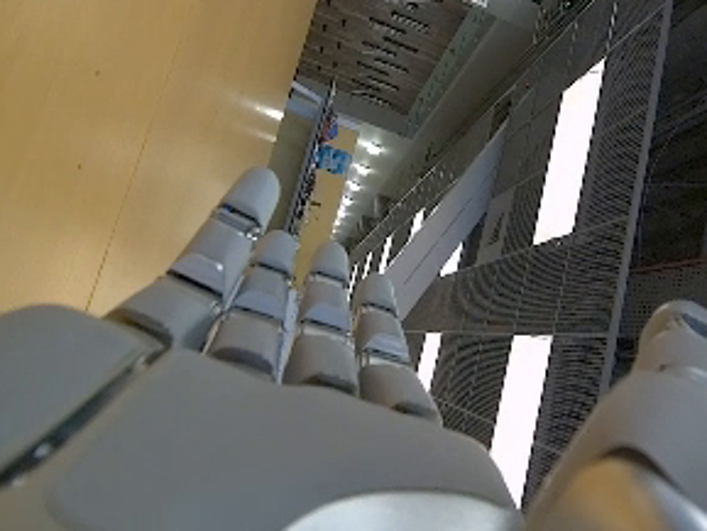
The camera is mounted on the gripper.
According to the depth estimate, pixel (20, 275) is 31.4 centimeters from the camera.
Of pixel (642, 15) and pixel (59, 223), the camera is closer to pixel (59, 223).
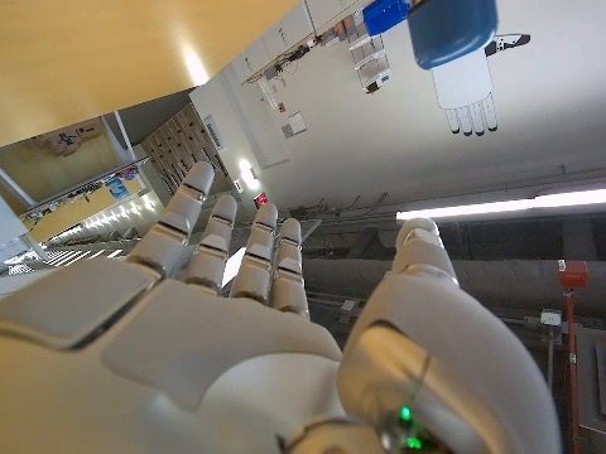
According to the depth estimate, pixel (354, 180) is 433.9 centimeters from the camera.
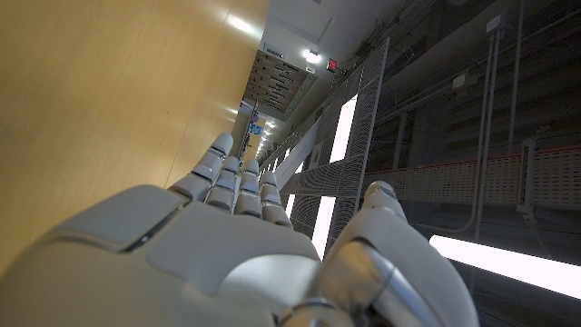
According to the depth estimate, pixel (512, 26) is 184.8 centimeters from the camera.
